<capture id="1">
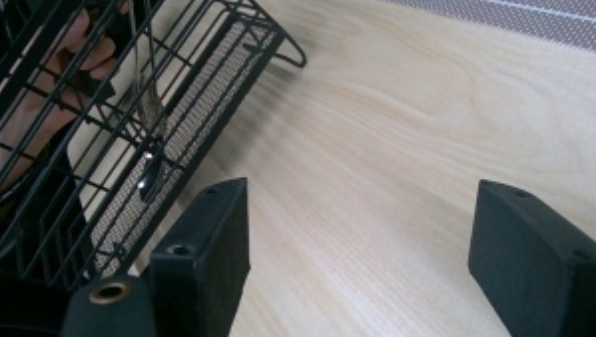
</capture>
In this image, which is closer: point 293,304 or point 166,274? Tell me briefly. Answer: Point 166,274, by the look of it.
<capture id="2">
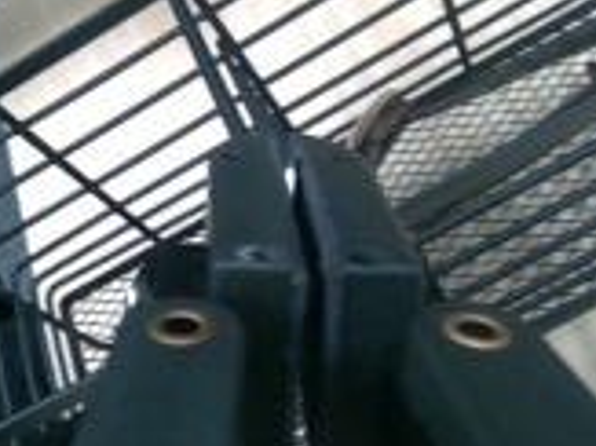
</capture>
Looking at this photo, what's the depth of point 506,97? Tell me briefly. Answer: Roughly 27.1cm from the viewpoint.
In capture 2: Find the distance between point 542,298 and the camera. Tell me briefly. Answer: Depth: 22.2cm.
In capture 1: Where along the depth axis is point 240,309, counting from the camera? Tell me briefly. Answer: That's 23.2cm.
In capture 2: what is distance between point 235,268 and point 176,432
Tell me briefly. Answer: I'd say 2.2cm.
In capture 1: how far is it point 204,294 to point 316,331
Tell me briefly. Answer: It's about 13.5cm.
